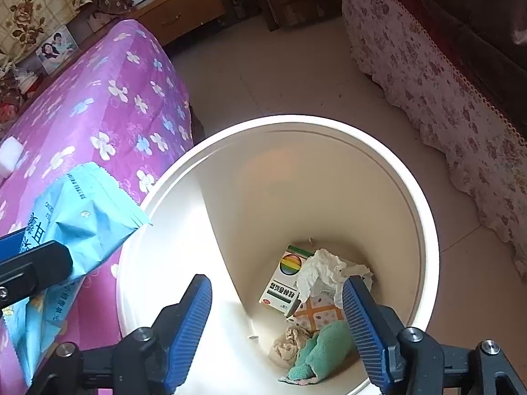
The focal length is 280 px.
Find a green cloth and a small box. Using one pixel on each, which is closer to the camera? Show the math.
Green cloth: pixel (324, 353), depth ≈ 28.9 cm
Small box: pixel (281, 292), depth ≈ 40.4 cm
Comparison: 28.9 < 40.4
Closer to the camera: green cloth
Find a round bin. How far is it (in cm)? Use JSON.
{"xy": [273, 182], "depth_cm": 32.1}
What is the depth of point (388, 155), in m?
0.197
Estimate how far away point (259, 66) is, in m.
1.025
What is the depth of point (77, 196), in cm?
11.3
